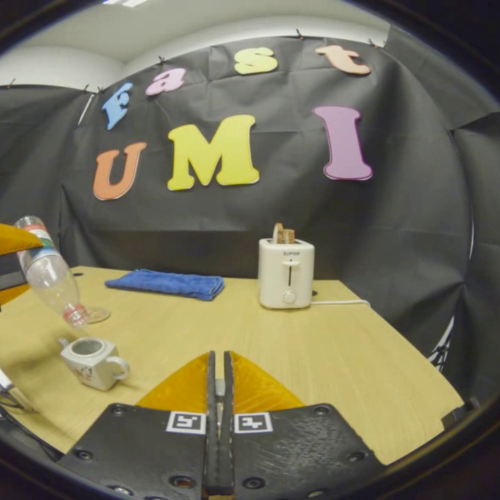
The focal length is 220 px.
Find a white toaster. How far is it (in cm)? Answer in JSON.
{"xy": [287, 273], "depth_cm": 45.2}
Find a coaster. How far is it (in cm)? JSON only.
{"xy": [96, 314], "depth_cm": 41.3}
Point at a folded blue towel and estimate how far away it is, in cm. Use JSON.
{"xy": [166, 283], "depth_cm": 61.0}
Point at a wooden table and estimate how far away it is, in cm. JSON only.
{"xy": [332, 347], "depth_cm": 29.0}
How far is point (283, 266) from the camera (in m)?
0.450
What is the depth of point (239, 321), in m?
0.426
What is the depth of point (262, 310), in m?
0.474
